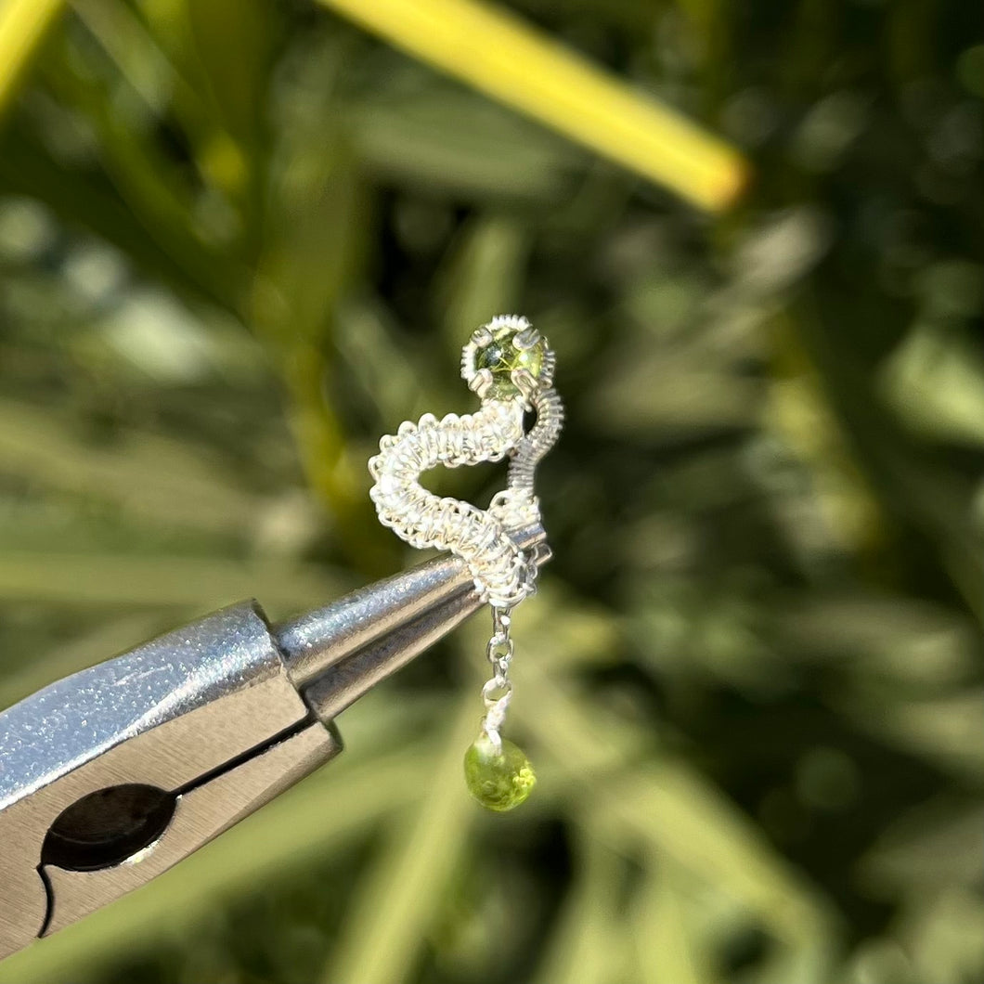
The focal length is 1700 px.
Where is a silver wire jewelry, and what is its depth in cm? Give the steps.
Location: (472, 527)
Opposite edges: (483, 327), (491, 807)
Apparent size = √((491 - 483)² + (807 - 327)²) = 480 px
Actual size ≈ 2.7 cm
Distance = focal length × actual size / apparent size = 1700 × 2.7 / 480 = 9.6 cm
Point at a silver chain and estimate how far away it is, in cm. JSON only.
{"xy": [498, 674], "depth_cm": 10.0}
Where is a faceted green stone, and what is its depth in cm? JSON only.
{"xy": [498, 773], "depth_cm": 10.1}
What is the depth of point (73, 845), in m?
0.10
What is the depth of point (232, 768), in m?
0.09
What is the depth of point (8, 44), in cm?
10.5
